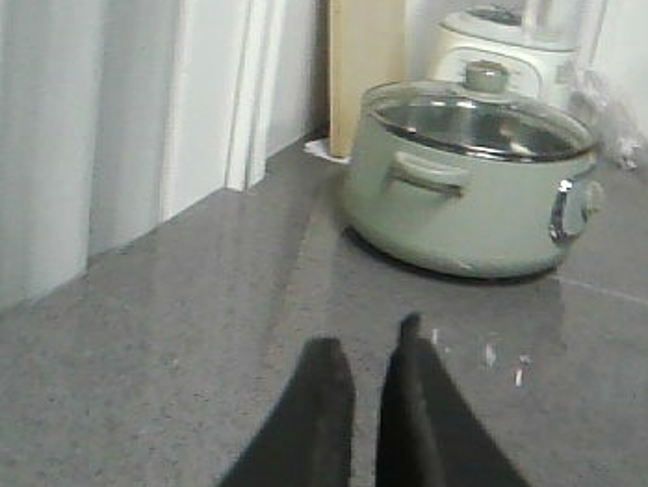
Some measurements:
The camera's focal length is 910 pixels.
Q1. Please tell me the depth of pixel column 565, row 56 as seen from the camera. Give it in cm. Tell me briefly.
A1. The depth of pixel column 565, row 56 is 122.1 cm.

Q2. Pixel column 431, row 341 is how far from the camera in cm? Tell me briefly.
A2. Pixel column 431, row 341 is at a depth of 78.4 cm.

Q3. Order pixel column 234, row 0 and pixel column 281, row 153 by distance to the camera: which is closest? Use a full sentence.
A3. Of pixel column 234, row 0 and pixel column 281, row 153, nearest the camera position is pixel column 234, row 0.

